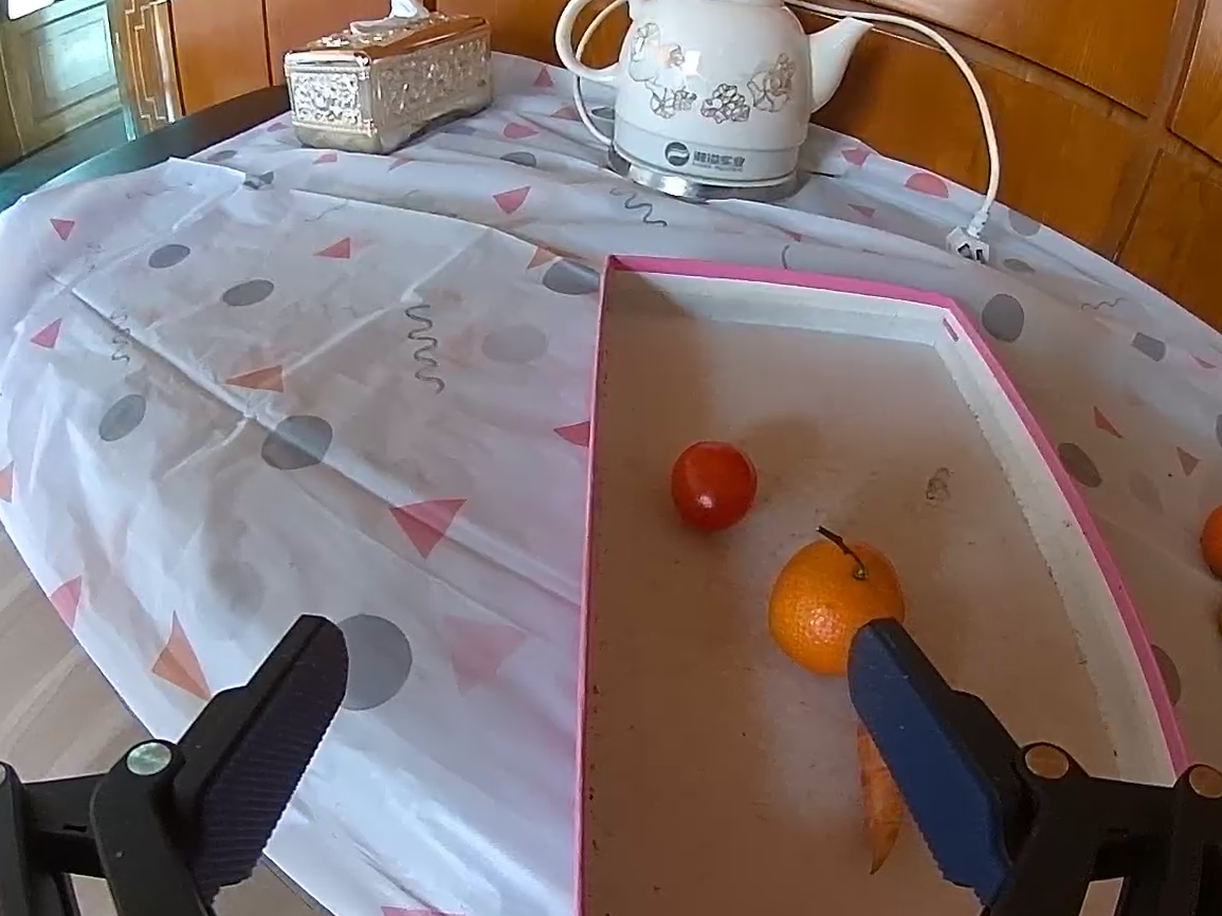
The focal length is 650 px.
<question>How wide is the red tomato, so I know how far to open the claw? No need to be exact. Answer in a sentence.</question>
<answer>I'd estimate 3 cm.</answer>
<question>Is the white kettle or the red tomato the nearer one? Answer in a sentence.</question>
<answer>The red tomato is nearer.</answer>
